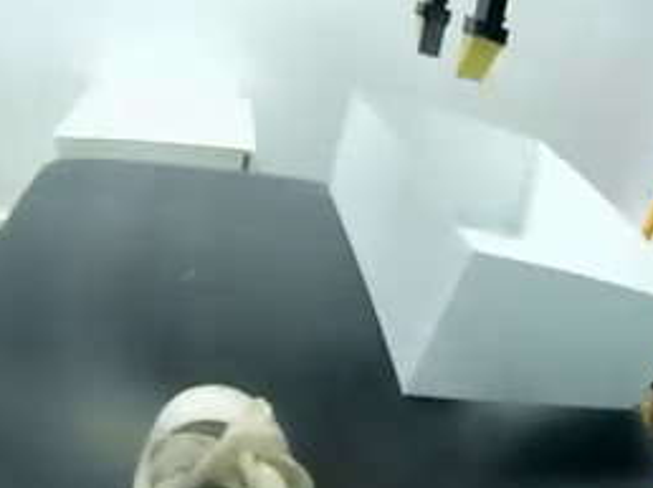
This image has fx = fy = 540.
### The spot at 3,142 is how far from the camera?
140.9 cm

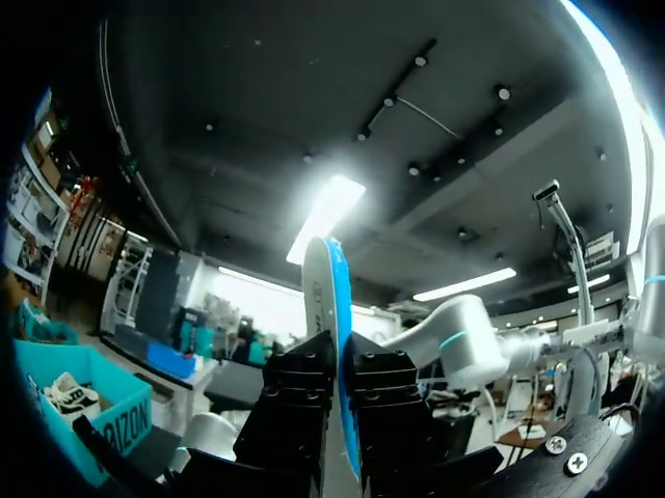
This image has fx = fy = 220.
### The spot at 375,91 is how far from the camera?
140.2 cm

